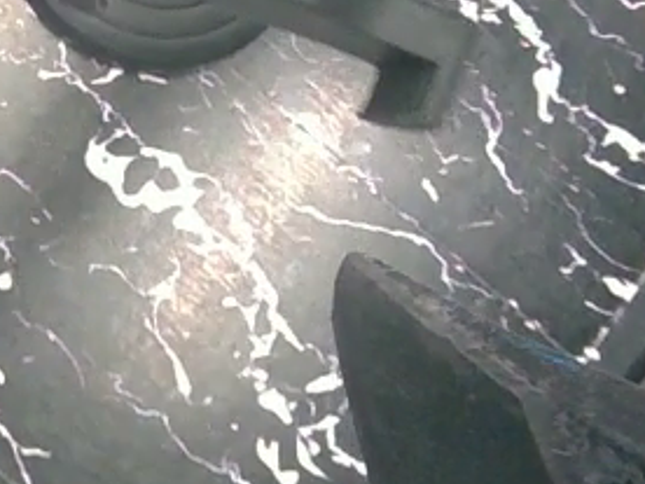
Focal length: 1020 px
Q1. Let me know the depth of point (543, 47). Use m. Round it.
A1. Approximately 0.42 metres.

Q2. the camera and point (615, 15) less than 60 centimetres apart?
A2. Yes.

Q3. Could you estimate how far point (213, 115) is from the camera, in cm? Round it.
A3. 38 centimetres or so.

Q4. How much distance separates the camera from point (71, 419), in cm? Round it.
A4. Roughly 36 centimetres.

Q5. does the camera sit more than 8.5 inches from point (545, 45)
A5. Yes.

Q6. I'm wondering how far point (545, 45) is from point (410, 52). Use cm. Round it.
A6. Straight line: 24 centimetres.

